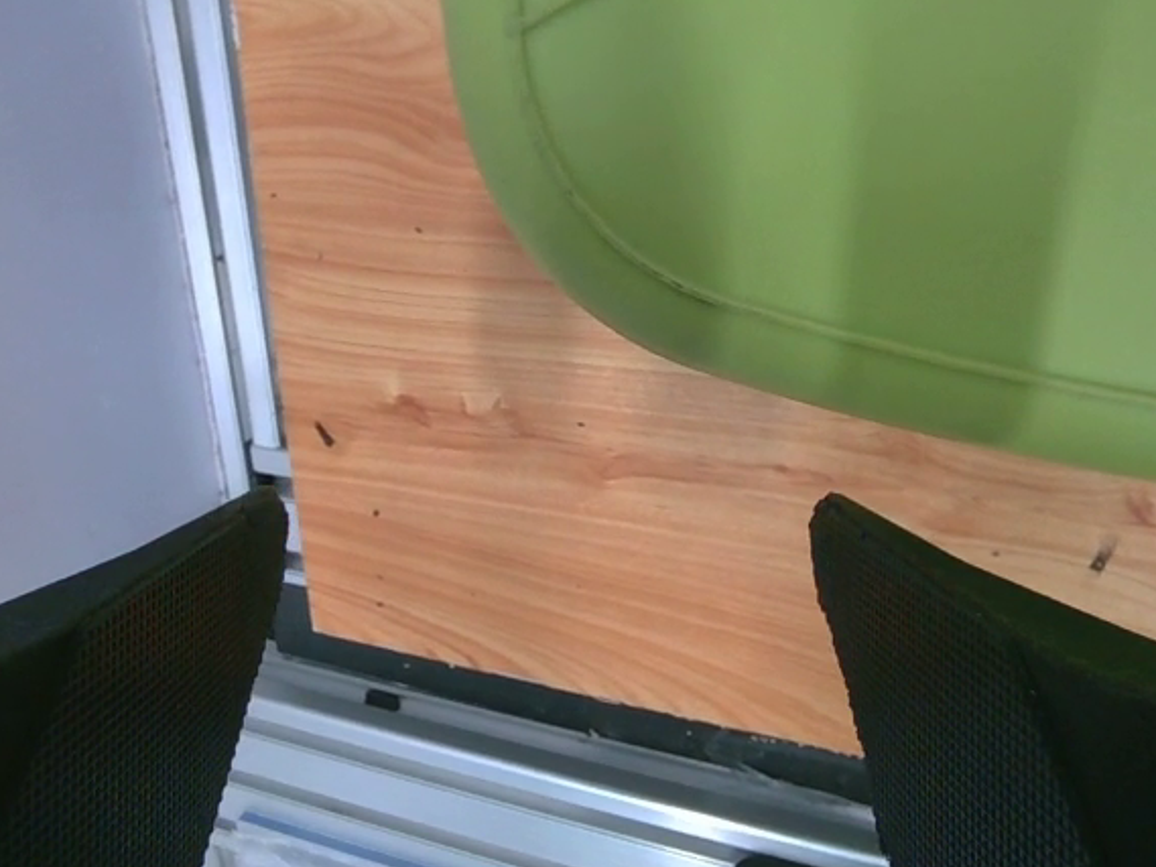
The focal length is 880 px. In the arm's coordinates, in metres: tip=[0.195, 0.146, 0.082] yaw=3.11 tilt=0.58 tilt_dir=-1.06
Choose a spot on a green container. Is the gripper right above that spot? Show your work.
Green container: pixel (943, 157)
Going straight down, the gripper lands at: (645, 366)
Gap right in the picture ≈ 0.052 m
Gap up in the picture ≈ 0.062 m
Picture right, in the arm's axes = (cos(yaw), sin(yaw)) = (cos(3.11), sin(3.11)) = (-1.000, 0.032)
Picture up, in the arm's axes = (-sin(yaw), cos(yaw)) = (-0.032, -1.000)
Move = gap right × picture right + gap up × picture up = 0.052 × (-1.000, 0.032) + 0.062 × (-0.032, -1.000) = (-0.054, -0.060) m
Goal = tip + move = (0.195, 0.146) + (-0.054, -0.060) = (0.141, 0.086) m
Distance to move = √((-0.054)² + (-0.060)²) = 0.081 m
Lined up (within 0.02 m)? 0.081 ≥ 0.02, so no
